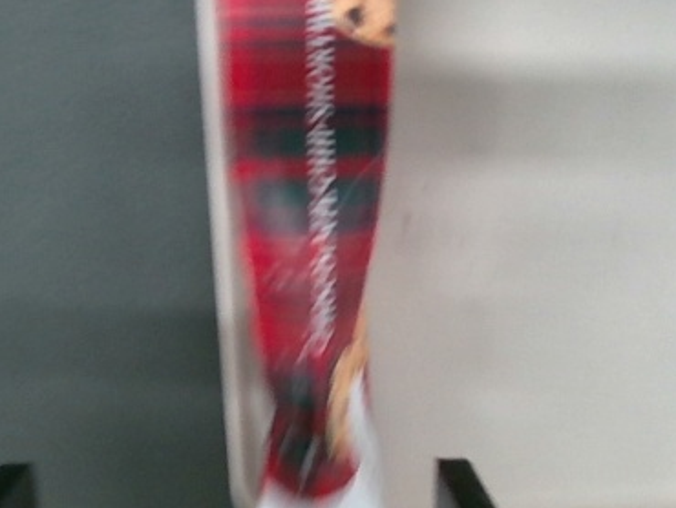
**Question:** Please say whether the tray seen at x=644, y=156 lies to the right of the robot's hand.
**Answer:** yep

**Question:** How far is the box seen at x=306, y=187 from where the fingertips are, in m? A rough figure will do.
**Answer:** Approximately 0.07 m.

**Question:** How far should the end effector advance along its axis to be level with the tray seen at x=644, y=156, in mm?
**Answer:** The tray seen at x=644, y=156 is 101 mm ahead.

